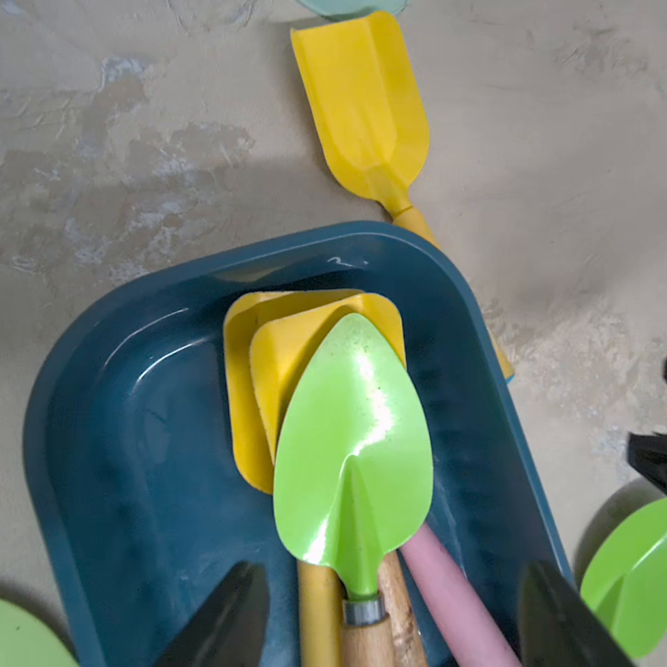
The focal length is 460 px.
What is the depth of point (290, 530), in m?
0.181
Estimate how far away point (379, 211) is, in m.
0.255
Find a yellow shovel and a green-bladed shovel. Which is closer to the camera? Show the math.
Yellow shovel: pixel (365, 111), depth: about 25.0 cm
Green-bladed shovel: pixel (355, 437), depth: about 18.9 cm
Comparison: 18.9 < 25.0
Closer: green-bladed shovel
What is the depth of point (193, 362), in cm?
20.5
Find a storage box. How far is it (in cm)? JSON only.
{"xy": [146, 437], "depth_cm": 19.3}
